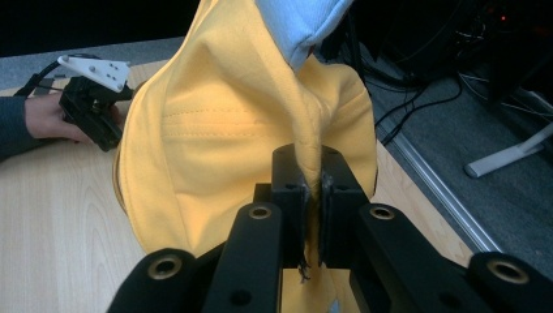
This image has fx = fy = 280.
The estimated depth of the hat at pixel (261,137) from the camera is 0.4 feet.
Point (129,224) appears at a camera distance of 1.3 feet.
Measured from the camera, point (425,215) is 1.5 feet away.
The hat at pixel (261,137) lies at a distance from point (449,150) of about 4.9 feet.
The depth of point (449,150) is 4.5 feet.
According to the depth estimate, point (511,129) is 4.9 feet from the camera.
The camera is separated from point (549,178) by 4.4 feet.
